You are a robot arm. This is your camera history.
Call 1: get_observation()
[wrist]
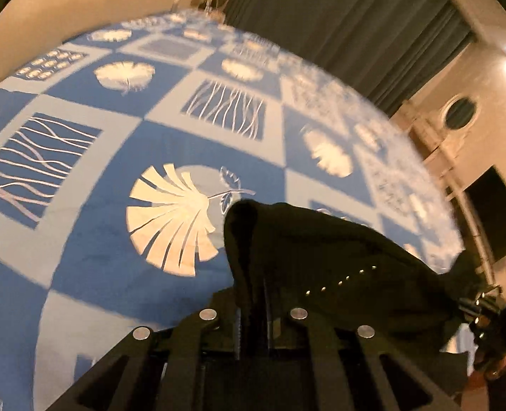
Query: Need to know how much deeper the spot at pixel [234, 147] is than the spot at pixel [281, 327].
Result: The spot at pixel [234, 147] sits 23.5 cm further back.
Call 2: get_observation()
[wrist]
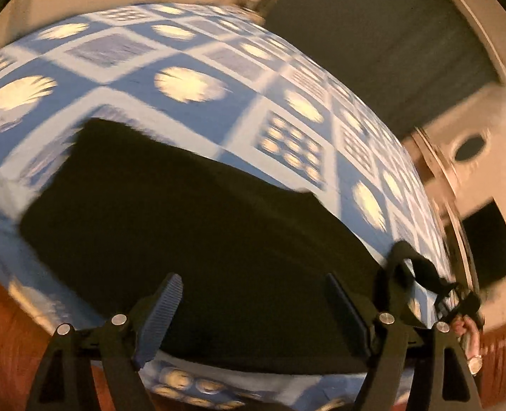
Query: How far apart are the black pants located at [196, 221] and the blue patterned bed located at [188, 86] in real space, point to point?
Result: 27.0 cm or so.
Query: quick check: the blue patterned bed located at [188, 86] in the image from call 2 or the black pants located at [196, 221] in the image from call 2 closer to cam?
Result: The black pants sits closer.
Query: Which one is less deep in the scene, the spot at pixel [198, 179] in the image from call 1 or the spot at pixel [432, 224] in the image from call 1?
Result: The closer one is the spot at pixel [198, 179] in the image from call 1.
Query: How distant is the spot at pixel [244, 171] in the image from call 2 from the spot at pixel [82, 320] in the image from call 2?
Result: Roughly 25.8 cm.
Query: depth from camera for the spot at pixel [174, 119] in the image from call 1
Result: Close to 28.4 cm.
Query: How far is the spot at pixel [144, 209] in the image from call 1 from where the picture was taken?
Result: I'd say 19.3 cm.
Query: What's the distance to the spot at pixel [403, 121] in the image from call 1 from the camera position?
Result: I'd estimate 226.3 cm.
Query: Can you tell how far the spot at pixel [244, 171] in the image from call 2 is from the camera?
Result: Looks like 29.0 cm.
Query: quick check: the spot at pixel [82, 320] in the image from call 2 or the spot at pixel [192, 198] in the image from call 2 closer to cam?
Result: The spot at pixel [82, 320] in the image from call 2 is closer to the camera.
